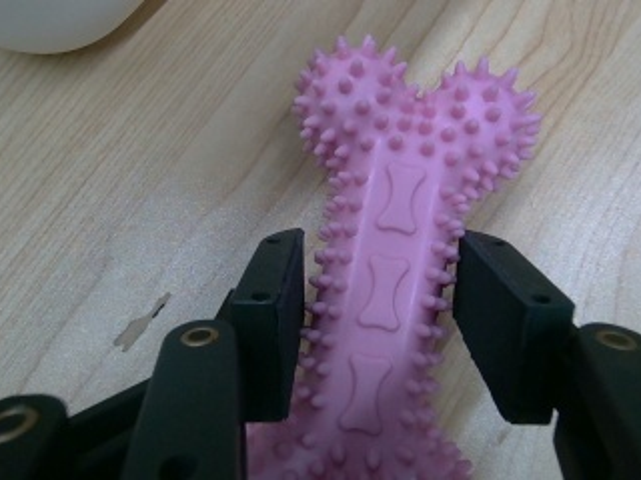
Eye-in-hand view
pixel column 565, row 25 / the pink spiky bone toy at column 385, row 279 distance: 10.5 centimetres
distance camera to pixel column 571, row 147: 12.0 centimetres
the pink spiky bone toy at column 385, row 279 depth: 8.0 centimetres
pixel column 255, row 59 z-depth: 13.1 centimetres
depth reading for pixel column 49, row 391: 12.0 centimetres
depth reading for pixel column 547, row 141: 12.1 centimetres
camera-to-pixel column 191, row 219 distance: 12.5 centimetres
